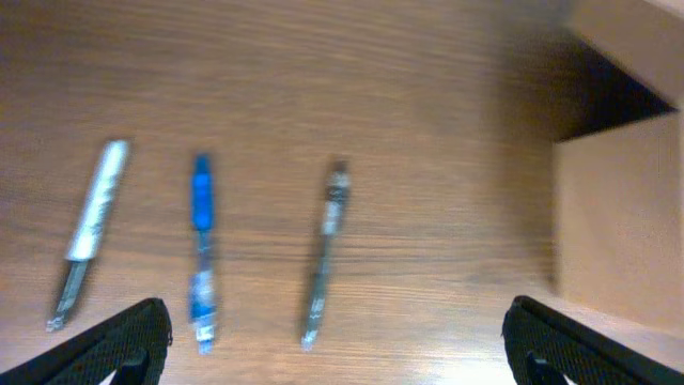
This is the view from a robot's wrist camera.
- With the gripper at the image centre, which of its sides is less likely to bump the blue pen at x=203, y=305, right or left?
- right
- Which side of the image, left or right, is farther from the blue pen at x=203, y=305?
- right
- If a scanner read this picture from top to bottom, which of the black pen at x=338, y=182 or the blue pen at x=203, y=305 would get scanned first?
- the black pen
